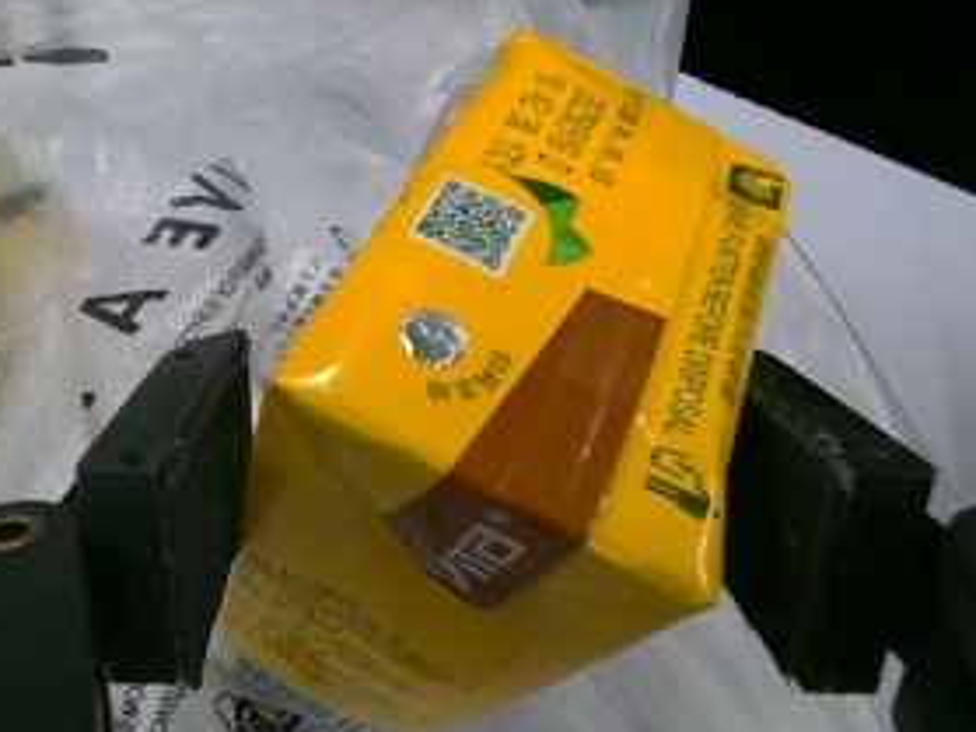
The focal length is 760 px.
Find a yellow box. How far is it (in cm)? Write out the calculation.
Pixel: (494, 432)
Endpoints: (316, 315), (720, 538)
Apparent size = √((720 − 316)² + (538 − 315)²) = 461 px
Physical size ≈ 3.9 cm
Depth = focal length × physical size ÷ apparent size = 760 × 3.9 ÷ 461 = 6.4 cm
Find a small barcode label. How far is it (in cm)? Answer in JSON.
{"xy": [474, 225], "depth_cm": 7.5}
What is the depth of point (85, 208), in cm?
17.1
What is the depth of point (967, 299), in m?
0.260
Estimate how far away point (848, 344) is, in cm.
23.6
